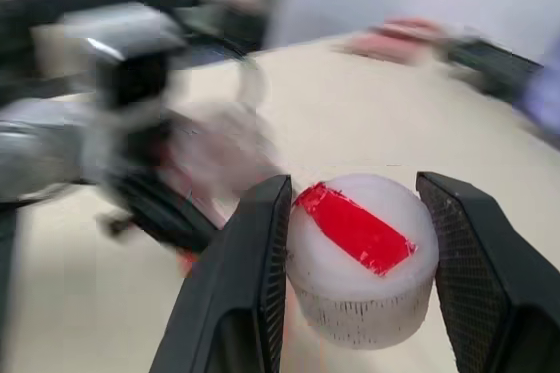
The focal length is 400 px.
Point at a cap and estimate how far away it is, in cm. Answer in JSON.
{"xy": [360, 260], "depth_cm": 7.9}
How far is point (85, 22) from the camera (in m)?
0.193
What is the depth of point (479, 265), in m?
0.066
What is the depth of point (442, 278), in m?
0.083
